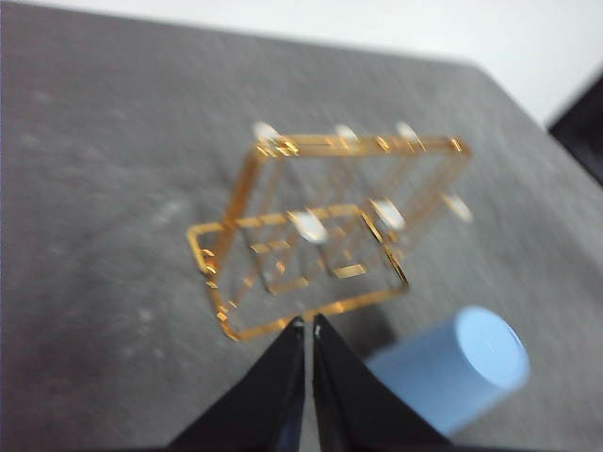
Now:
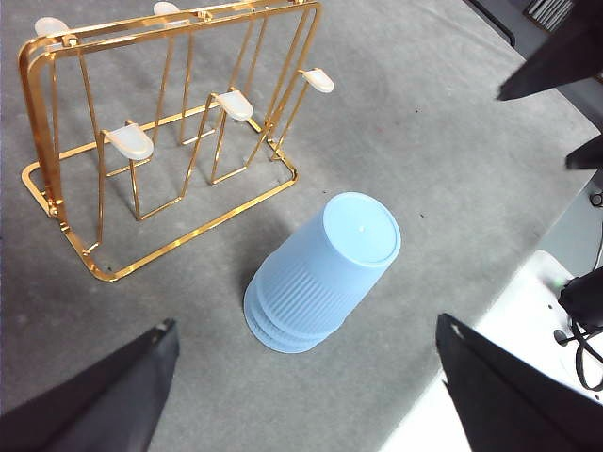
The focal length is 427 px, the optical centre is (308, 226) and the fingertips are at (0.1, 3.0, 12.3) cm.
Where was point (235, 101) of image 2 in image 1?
[388, 209]
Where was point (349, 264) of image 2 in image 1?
[477, 376]
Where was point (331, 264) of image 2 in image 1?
[457, 372]
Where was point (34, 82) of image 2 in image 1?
[249, 169]
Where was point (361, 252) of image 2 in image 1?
[490, 368]
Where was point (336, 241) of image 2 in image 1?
[466, 351]
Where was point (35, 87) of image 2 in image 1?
[248, 173]
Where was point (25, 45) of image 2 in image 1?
[254, 143]
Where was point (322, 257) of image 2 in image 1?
[449, 364]
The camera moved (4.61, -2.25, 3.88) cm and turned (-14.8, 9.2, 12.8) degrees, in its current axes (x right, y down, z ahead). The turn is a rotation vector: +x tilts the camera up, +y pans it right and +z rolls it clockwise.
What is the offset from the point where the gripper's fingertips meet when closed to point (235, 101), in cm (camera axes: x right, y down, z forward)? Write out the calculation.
Match in image 1: (388, 209)
Lens distortion: small
With the camera's turn undone = (388, 209) rotated by (14.8, -9.2, -12.8) degrees = (302, 86)
Shift in x = 302 - 235 = 67 px
Pixels from centre = 302 - 308 = -6 px
Depth = (focal length · move right - pixels from centre · move ahead) / shift = (427 · 4.61 - (-6) · 3.88) / 67 = (1968.47 - (-23.28)) / 67 = 1991.75 / 67 = 29.7 cm
Right of the camera = (x - centre x) · depth / focal length = (235 - 308) · 29.7 / 427 = -5.1 cm
Down from the camera = (y - centre y) · depth / focal length = (101 - 226) · 29.7 / 427 = -8.7 cm
Offset = (right, down, depth) - fingertips = (-5.1, -8.7, 29.7) - (0.1, 3.0, 12.3) = (-5.2, -11.7, 17.4) cm
Between the fingers? no
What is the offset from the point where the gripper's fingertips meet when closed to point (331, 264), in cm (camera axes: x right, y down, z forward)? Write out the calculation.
Match in image 1: (457, 372)
Lens distortion: small
With the camera's turn undone = (457, 372) rotated by (14.8, -9.2, -12.8) degrees = (393, 228)
Shift in x = 393 - 331 = 62 px
Pixels from centre = 393 - 308 = 85 px
Depth = (focal length · move right - pixels from centre · move ahead) / shift = (427 · 4.61 - 85 · 3.88) / 62 = (1968.47 - 329.8) / 62 = 1638.67 / 62 = 26.4 cm
Right of the camera = (x - centre x) · depth / focal length = (331 - 308) · 26.4 / 427 = 1.4 cm
Down from the camera = (y - centre y) · depth / focal length = (264 - 226) · 26.4 / 427 = 2.3 cm
Offset = (right, down, depth) - fingertips = (1.4, 2.3, 26.4) - (0.1, 3.0, 12.3) = (1.3, -0.7, 14.1) cm
Between the fingers? no
